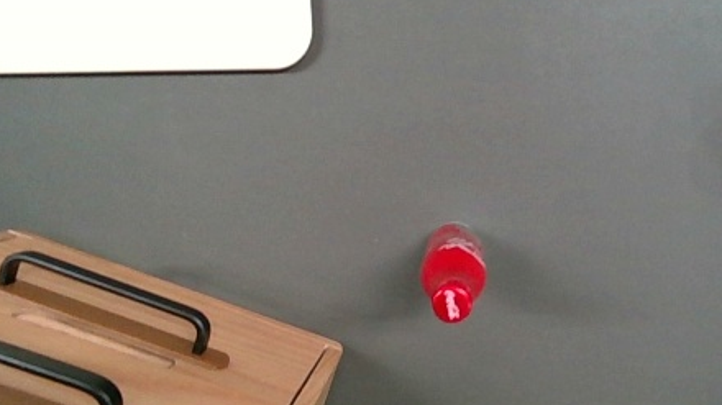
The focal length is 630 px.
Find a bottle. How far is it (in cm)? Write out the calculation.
Location: (453, 276)
Edges: (420, 273), (486, 273)
Size in pixels = 486 - 420 = 66 px
True size ≈ 5.2 cm
Distance from the camera = focal length × true size / size in pixels = 630 × 5.2 / 66 = 49.6 cm
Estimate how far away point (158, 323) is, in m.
0.513
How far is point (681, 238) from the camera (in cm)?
60.7
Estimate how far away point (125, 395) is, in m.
0.403
